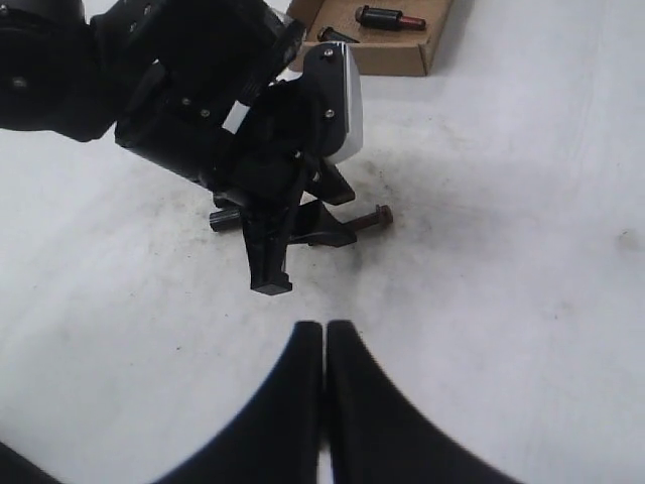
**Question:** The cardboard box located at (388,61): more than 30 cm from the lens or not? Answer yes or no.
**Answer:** yes

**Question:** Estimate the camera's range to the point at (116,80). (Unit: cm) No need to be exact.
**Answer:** 26

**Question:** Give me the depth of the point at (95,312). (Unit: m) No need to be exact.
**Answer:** 0.46

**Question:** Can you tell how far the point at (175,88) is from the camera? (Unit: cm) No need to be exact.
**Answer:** 26

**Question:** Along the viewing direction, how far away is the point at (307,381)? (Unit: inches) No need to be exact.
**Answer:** 3

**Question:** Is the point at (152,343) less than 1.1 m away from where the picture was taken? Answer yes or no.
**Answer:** yes

